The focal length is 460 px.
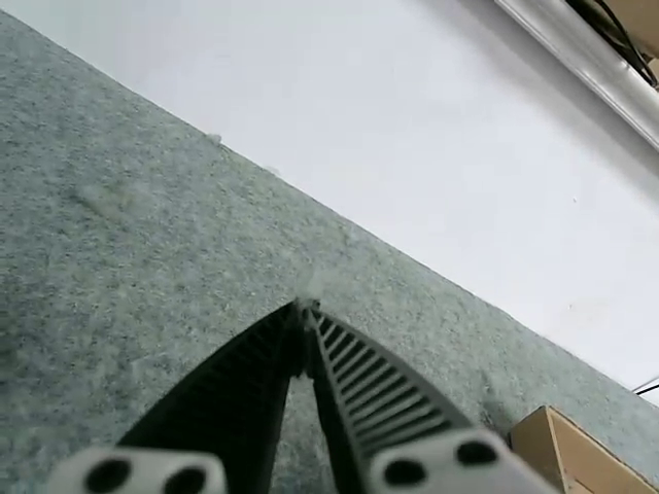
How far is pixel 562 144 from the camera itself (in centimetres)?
45.3

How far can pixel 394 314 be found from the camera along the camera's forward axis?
413 millimetres

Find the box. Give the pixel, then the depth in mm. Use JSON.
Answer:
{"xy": [577, 453], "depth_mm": 374}

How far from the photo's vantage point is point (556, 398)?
0.486 meters

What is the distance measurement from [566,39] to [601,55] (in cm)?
3.1

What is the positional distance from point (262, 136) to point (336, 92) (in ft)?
0.272

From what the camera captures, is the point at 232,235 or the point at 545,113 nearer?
the point at 232,235

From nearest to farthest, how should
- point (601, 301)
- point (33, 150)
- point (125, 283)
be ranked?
1. point (125, 283)
2. point (33, 150)
3. point (601, 301)

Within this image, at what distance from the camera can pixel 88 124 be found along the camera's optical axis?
0.347m

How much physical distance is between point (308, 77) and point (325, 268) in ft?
0.568

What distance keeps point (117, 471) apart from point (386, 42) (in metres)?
0.403

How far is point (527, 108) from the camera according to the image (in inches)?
17.10

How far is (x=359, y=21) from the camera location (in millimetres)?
395

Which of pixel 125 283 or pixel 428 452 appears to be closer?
pixel 428 452

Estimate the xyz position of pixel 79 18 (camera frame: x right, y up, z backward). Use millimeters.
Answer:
(-213, 193, -394)

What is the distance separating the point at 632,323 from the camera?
1.901 ft

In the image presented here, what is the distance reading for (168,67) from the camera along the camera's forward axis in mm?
416

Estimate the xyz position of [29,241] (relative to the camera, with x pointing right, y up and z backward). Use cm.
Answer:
(-15.9, 0.3, -24.7)
